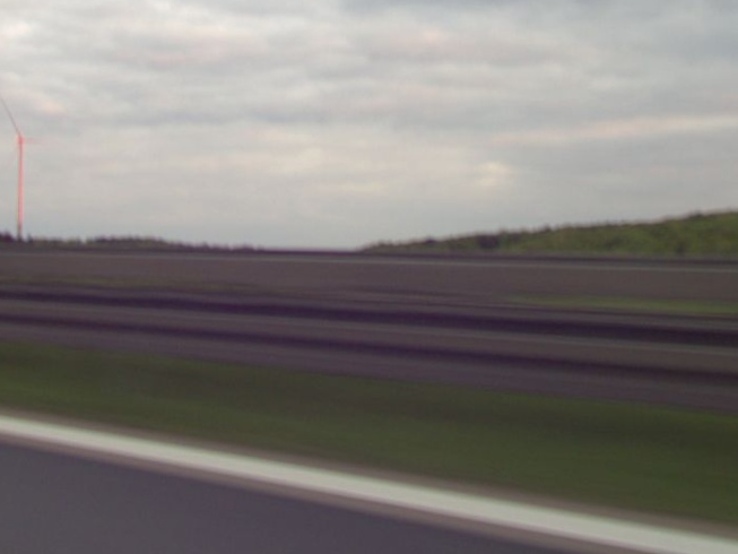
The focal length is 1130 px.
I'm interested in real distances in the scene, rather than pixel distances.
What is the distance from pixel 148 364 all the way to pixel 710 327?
4.15 metres

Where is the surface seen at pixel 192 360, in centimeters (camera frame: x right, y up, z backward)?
(-125, -57, -790)

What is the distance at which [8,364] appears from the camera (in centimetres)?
979

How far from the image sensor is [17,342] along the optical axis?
900cm

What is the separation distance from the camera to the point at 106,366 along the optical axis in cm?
942

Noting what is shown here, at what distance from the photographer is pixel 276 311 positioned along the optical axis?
10.1 metres

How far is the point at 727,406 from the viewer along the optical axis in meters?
5.91

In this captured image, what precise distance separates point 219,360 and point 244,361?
224 mm

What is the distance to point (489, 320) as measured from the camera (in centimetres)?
896

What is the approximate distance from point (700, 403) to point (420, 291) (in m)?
1.83

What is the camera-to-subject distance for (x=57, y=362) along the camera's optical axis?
10320 mm

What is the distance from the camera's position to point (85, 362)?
9.69 meters

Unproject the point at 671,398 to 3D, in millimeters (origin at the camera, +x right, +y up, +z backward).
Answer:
(1525, -597, -6097)

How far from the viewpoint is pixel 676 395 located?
6.05m

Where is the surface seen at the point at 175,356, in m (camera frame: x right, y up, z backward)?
(-1.38, -0.55, -7.92)
